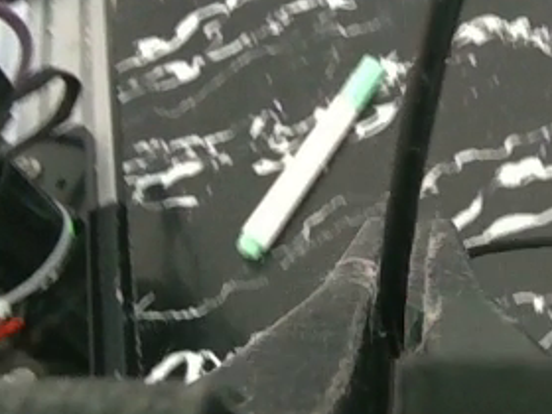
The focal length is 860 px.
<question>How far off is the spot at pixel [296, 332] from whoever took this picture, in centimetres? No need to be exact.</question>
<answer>10</answer>
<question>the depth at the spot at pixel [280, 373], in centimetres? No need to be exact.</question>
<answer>8</answer>
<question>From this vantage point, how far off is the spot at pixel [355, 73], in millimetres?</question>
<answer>442</answer>
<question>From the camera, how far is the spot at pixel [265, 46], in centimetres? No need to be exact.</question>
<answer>51</answer>
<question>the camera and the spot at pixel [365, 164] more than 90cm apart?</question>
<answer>no</answer>
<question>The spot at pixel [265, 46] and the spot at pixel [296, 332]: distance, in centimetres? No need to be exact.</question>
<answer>43</answer>
